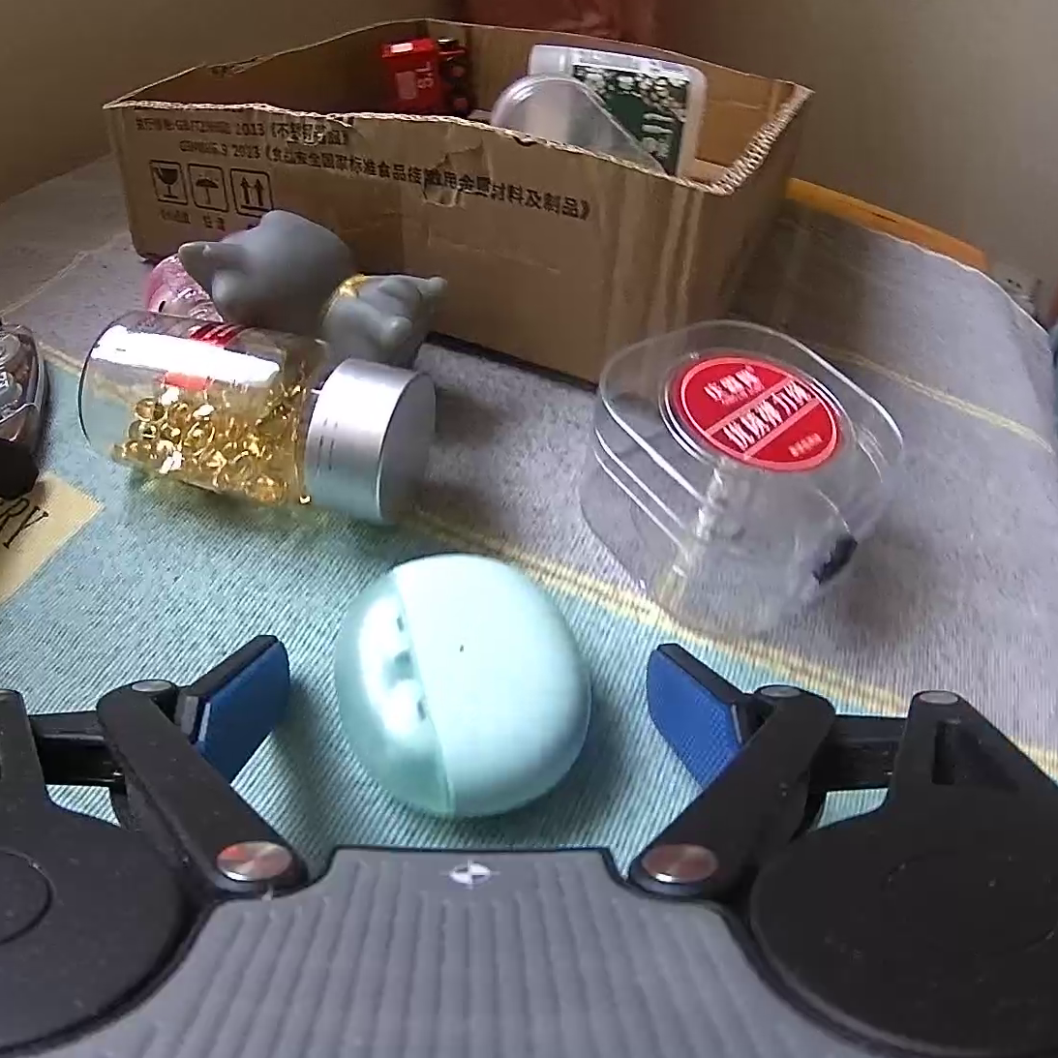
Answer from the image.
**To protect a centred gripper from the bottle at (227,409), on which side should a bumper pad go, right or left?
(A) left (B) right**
(A)

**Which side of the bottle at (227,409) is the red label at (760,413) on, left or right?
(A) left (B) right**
(B)

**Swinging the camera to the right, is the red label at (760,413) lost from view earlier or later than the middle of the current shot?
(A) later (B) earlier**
(A)

